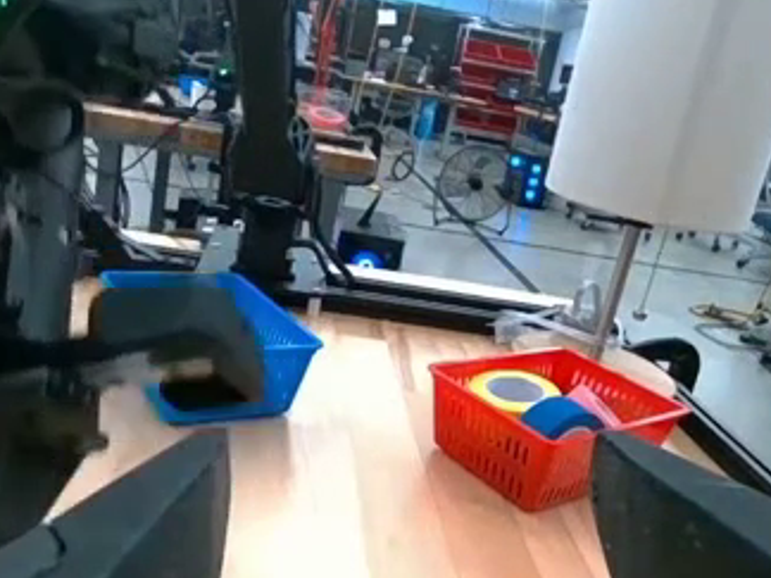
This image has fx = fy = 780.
As the camera sees it, are both 'the gripper isn't right of the blue roll' and 'the blue roll isn't left of the gripper' true?
yes
Of the two sideways gaps around the blue roll, is the gap to the left border the larger one?
yes
